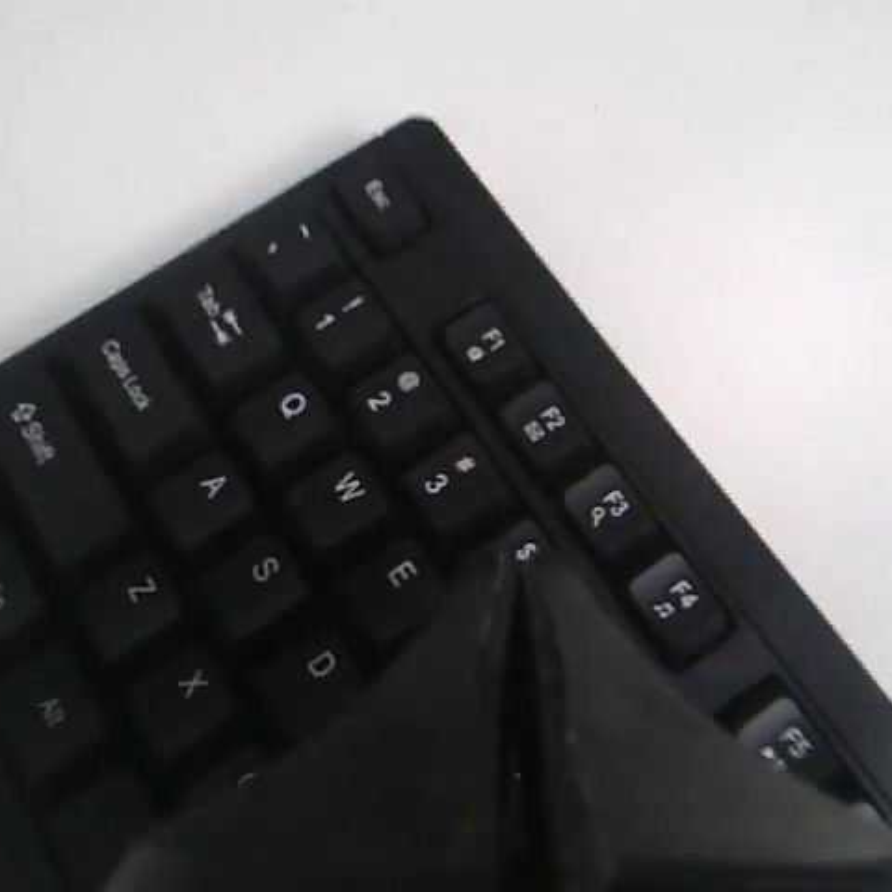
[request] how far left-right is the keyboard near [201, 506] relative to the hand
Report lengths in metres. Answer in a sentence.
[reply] Laterally, the keyboard near [201, 506] lies away from the gripper tips by 0.054 m to the left.
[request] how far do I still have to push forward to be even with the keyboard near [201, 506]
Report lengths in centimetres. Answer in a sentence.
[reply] The approach-axis offset between the TCP and the keyboard near [201, 506] is 4.4 cm.
